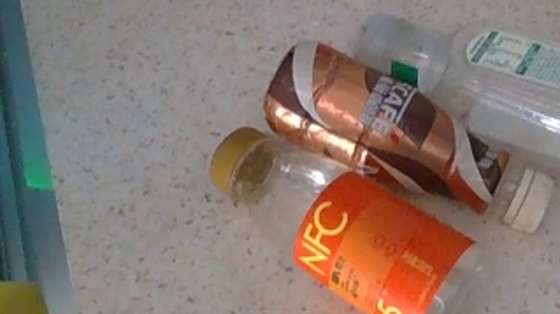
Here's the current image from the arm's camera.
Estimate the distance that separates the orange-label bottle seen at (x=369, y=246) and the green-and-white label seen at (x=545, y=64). 5.3 inches.
